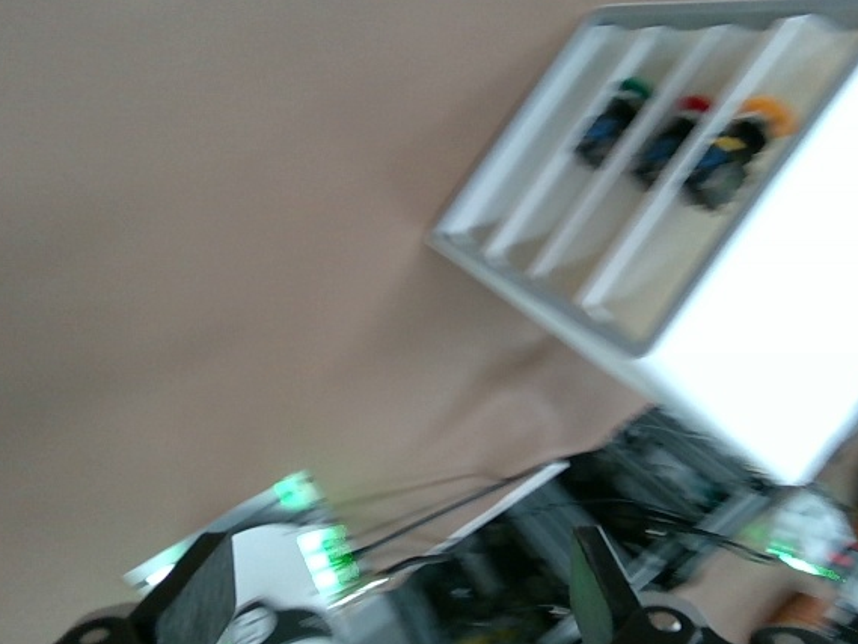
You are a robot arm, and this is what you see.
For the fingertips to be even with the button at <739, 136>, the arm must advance 26 cm.
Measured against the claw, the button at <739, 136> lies right.
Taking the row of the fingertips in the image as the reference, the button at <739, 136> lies above it.
